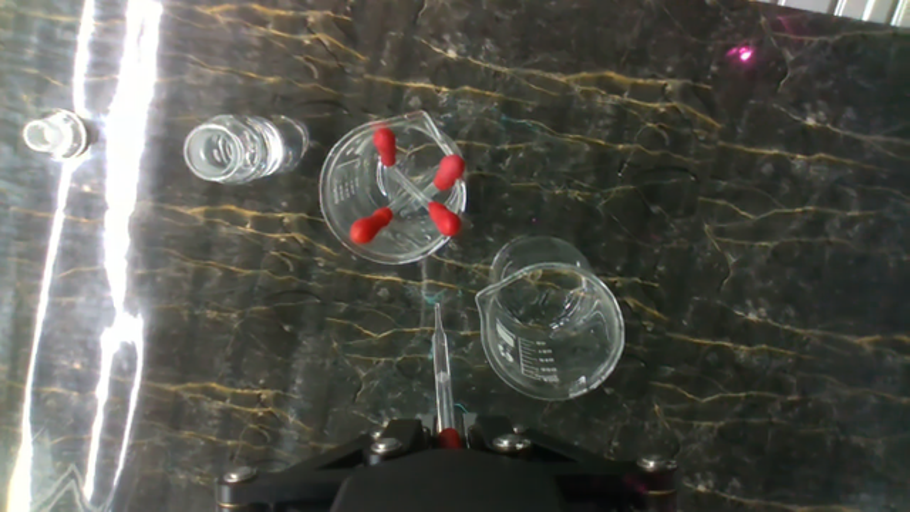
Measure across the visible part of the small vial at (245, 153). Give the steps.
Actual size ≈ 4.4 cm
Edge pixels: (245, 117), (245, 182)
Size in pixels = 182 − 117 = 65 px
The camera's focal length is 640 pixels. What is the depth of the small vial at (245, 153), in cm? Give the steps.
Distance = focal length × actual size ÷ size in pixels = 640 × 4.4 ÷ 65 = 43.3 cm
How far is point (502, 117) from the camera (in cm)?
45.9
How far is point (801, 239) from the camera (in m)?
0.467
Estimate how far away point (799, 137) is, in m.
0.452
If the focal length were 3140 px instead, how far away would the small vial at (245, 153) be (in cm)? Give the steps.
Distance = focal length × actual size ÷ size in pixels = 3140 × 4.4 ÷ 65 = 212.6 cm
